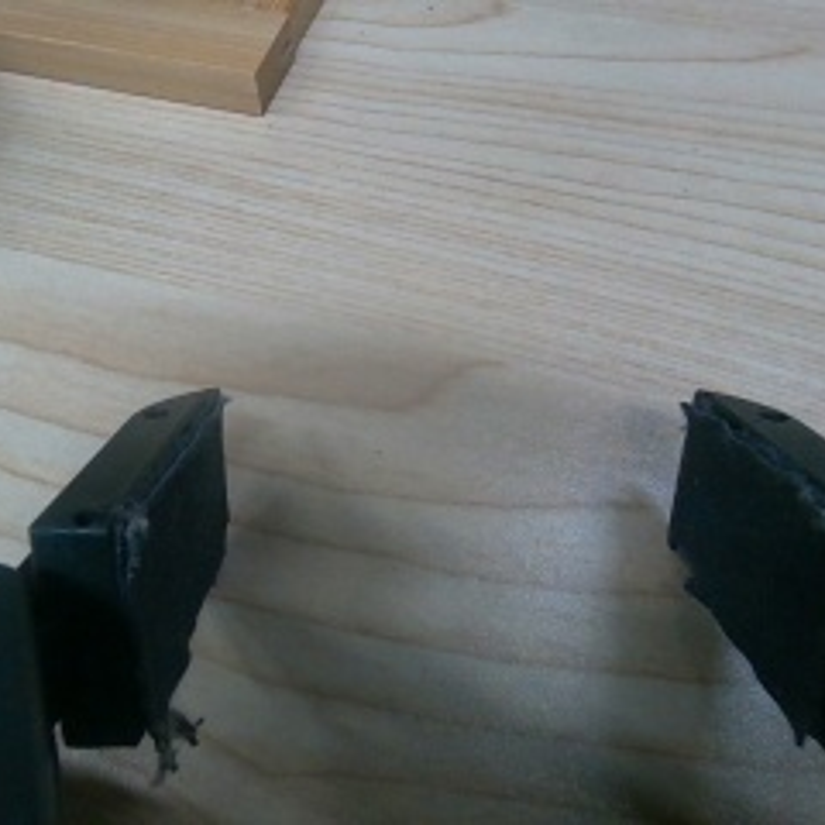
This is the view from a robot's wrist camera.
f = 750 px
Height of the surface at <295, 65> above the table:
0.000 m.
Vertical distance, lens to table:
0.103 m.
